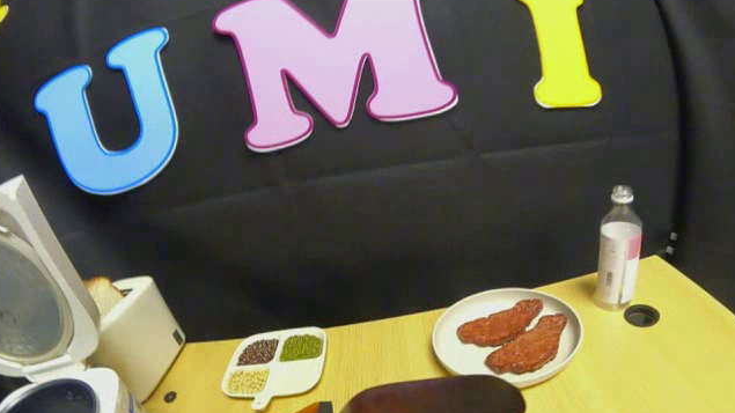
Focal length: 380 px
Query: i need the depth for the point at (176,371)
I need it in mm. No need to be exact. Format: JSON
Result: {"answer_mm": 504}
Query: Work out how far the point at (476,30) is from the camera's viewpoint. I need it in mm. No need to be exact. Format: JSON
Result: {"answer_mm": 557}
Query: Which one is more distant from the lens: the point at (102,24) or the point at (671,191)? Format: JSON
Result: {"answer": "point at (671,191)"}
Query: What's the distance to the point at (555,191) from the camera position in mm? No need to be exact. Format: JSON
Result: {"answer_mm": 642}
